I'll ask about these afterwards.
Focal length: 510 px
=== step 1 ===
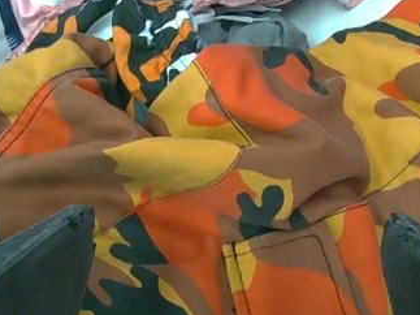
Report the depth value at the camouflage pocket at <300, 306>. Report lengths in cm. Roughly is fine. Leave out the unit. 27
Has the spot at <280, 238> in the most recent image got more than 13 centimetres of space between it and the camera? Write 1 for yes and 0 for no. 1
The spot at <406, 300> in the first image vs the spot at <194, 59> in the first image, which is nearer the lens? spot at <406, 300> in the first image
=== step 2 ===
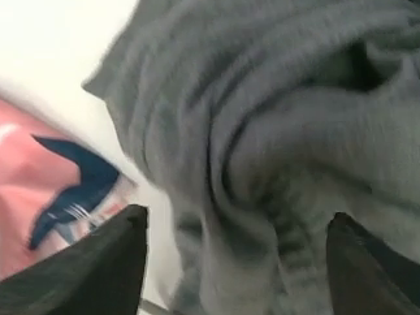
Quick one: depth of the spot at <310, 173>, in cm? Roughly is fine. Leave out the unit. 20
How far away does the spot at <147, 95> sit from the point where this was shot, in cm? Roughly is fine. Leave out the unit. 24
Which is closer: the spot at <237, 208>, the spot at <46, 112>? spot at <237, 208>
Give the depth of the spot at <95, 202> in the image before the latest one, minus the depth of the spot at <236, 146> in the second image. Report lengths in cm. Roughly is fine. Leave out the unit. 8
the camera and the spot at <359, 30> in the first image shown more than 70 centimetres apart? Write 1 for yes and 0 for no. 0
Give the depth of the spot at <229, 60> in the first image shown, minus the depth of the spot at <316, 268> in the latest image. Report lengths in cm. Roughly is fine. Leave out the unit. 8
